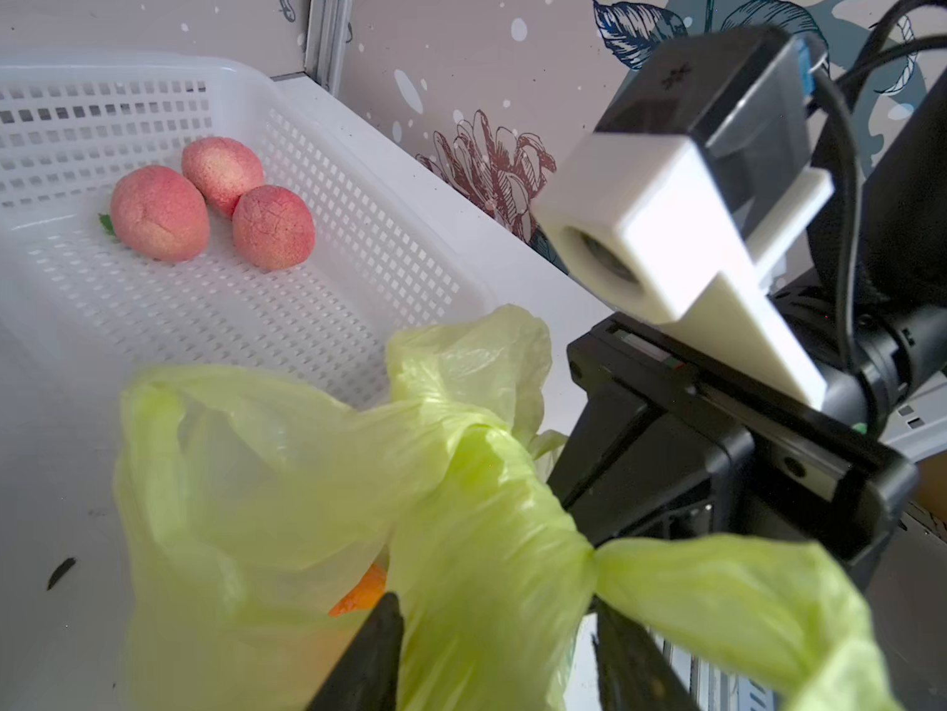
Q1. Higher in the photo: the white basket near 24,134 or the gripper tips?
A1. the white basket near 24,134

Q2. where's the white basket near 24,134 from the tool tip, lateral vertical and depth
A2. 33.6 cm to the left, 9.1 cm up, 27.6 cm forward

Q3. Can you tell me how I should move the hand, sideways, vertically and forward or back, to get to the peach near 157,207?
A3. 25.5 cm to the left, 4.5 cm up, 27.4 cm forward

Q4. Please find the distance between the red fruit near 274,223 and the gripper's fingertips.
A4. about 36.7 cm

